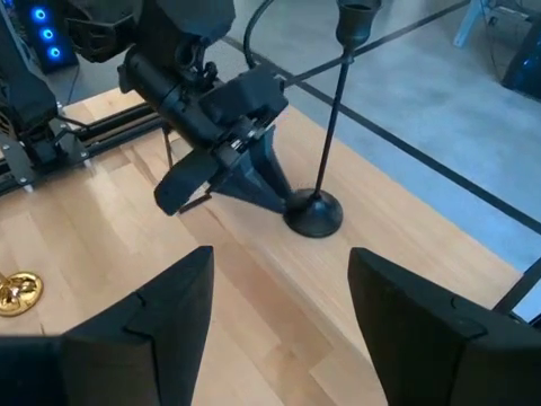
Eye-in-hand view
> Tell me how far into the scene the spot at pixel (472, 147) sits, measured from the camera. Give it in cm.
207.6
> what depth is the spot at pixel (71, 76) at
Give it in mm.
2407
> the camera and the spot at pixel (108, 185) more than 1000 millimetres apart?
No.
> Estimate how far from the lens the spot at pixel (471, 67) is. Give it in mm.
2637
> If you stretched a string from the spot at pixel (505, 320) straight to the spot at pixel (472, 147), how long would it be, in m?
2.301
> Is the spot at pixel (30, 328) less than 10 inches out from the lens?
No.
